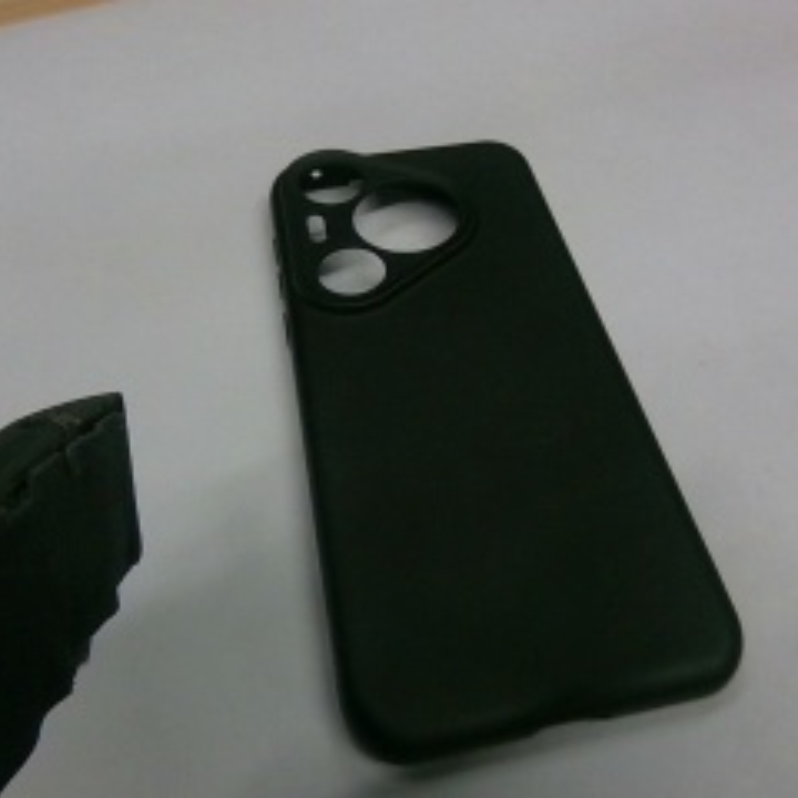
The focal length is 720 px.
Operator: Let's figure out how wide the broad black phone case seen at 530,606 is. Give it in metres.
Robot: 0.076m
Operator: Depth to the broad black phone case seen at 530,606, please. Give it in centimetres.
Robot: 13.9cm
